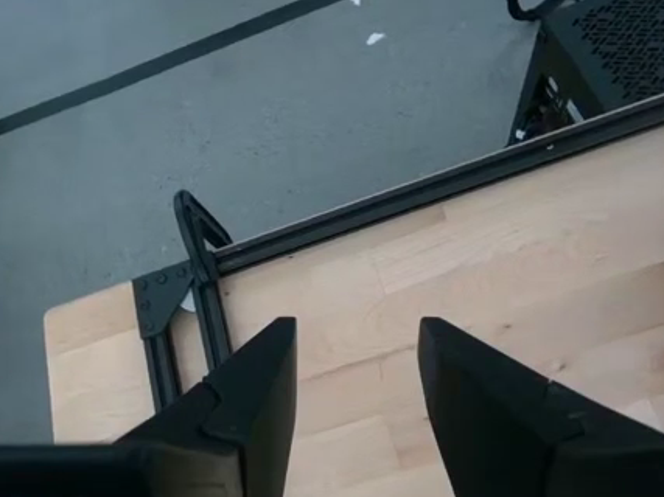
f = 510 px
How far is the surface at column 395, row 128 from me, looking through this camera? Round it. 150 cm.
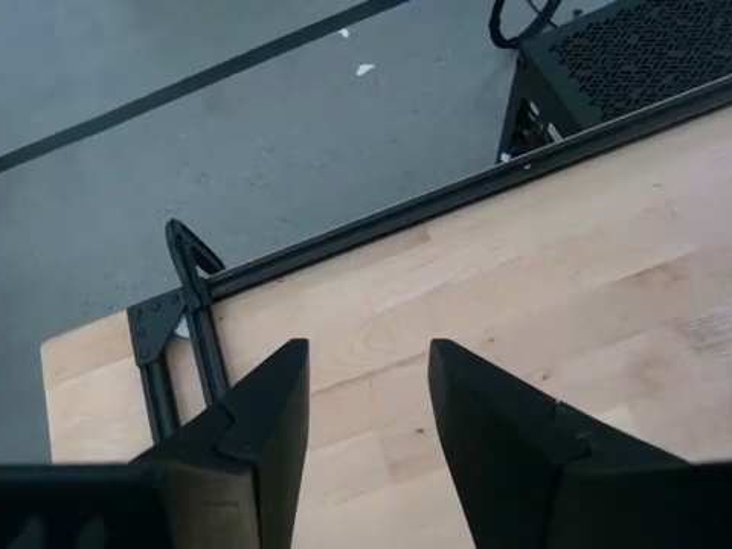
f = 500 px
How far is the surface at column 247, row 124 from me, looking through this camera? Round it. 163 cm.
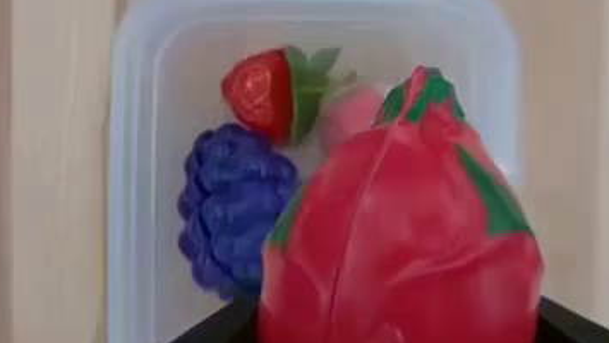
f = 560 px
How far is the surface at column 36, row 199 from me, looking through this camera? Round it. 23 cm.
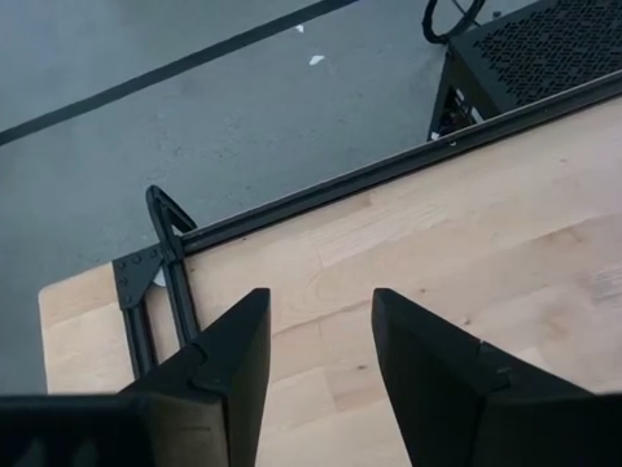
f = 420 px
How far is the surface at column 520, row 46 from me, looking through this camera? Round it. 84 cm.
